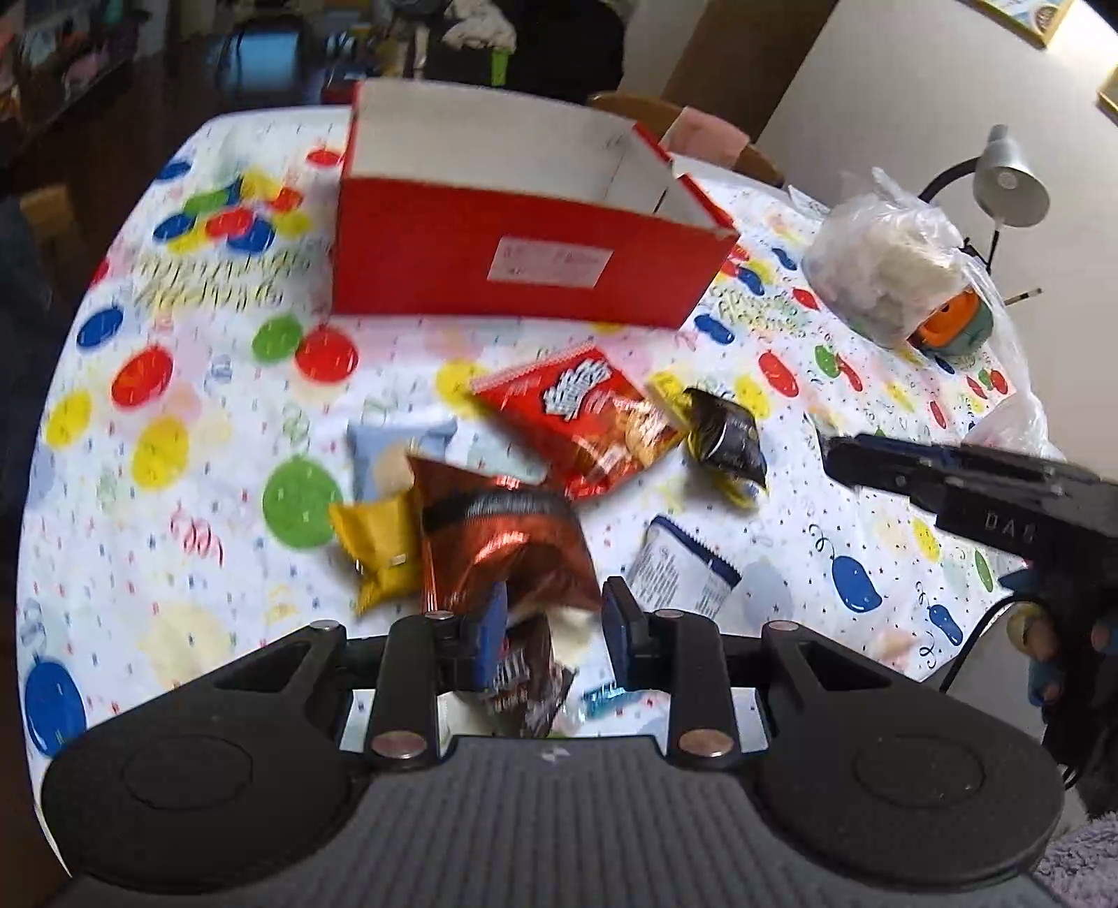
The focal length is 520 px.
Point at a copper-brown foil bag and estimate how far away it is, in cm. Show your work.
Location: (487, 531)
Edge pixels: (421, 535), (581, 531)
Apparent size = √((581 − 421)² + (535 − 531)²) = 160 px
Physical size ≈ 7.1 cm
Distance from the camera = focal length × physical size ÷ apparent size = 520 × 7.1 ÷ 160 = 23.1 cm
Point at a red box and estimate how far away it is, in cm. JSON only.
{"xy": [479, 200], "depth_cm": 27.6}
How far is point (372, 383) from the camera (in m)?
0.307
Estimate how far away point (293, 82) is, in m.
2.158
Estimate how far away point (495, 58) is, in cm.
151.6
